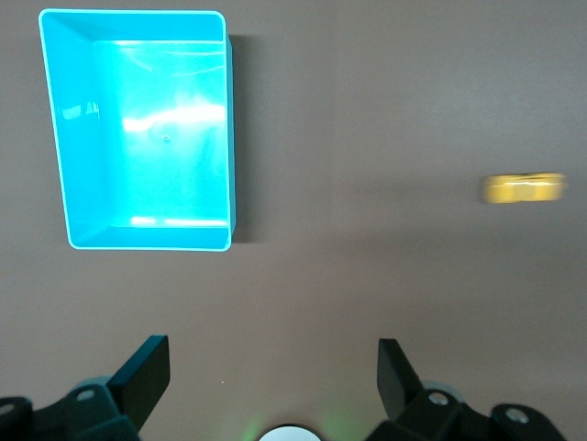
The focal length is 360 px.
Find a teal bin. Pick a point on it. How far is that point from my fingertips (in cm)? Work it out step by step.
Where the fingertips would meet: at (274, 359), depth ≈ 16.4 cm
Teal bin: at (139, 80), depth ≈ 56.4 cm
Ahead = object depth - fingertip depth = 56.4 - 16.4 = 40.0 cm
Right of the fingertips ≈ -24.0 cm
Down from the fingertips ≈ -29.2 cm
Straight-line distance = √(ahead² + right² + down²) = √(40.0² + (-24.0)² + (-29.2)²) = 55.0 cm
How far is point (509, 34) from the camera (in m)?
0.549
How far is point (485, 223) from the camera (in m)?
0.616
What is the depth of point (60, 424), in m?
0.098
